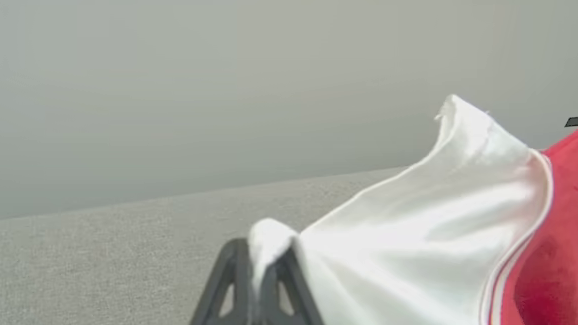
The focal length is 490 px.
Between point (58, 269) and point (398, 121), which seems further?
point (398, 121)

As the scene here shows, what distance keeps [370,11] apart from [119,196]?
1.465 feet

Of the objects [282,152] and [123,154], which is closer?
[123,154]

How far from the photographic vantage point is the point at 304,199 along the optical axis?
52.0cm

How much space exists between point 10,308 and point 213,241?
0.584 feet

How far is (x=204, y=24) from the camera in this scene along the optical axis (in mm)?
632

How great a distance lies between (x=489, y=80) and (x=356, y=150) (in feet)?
0.784

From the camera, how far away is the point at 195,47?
0.644 metres

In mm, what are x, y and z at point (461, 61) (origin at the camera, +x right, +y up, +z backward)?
(262, 153, -800)

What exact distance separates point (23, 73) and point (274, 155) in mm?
375

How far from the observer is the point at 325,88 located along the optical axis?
2.447 feet

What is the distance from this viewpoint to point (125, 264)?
40.2cm

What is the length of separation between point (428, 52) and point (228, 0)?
0.318 meters

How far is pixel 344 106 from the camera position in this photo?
0.776 metres

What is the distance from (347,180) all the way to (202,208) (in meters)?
0.180

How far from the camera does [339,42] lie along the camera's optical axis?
2.337 ft

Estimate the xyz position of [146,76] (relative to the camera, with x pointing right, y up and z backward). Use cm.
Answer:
(-18.8, 11.4, -64.3)

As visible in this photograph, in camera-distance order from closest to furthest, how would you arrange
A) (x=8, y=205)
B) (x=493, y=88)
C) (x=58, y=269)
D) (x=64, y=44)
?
1. (x=58, y=269)
2. (x=64, y=44)
3. (x=8, y=205)
4. (x=493, y=88)

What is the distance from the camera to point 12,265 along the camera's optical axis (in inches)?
15.31

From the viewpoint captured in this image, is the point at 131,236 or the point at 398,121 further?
the point at 398,121

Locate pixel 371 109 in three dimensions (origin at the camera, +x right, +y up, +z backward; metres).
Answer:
(0.127, 0.081, -0.795)

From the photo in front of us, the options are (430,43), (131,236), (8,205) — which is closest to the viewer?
(131,236)

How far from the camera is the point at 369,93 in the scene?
776 mm
